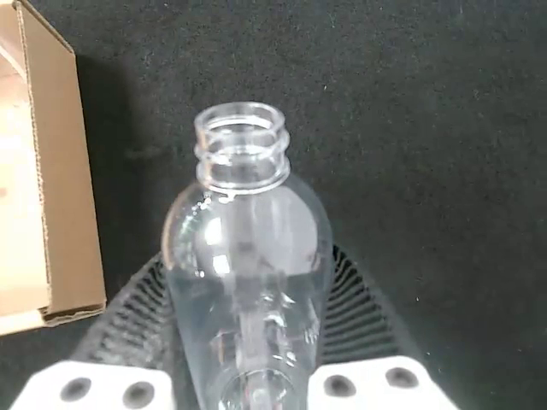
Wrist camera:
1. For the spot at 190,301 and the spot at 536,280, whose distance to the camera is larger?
spot at 536,280
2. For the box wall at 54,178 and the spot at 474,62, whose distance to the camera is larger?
spot at 474,62
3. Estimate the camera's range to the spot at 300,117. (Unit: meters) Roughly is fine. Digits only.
0.21
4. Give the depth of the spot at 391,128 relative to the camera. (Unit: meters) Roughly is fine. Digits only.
0.21
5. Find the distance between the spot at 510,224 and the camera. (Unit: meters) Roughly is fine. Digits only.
0.19
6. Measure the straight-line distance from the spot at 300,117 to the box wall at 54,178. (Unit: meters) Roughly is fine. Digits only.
0.13
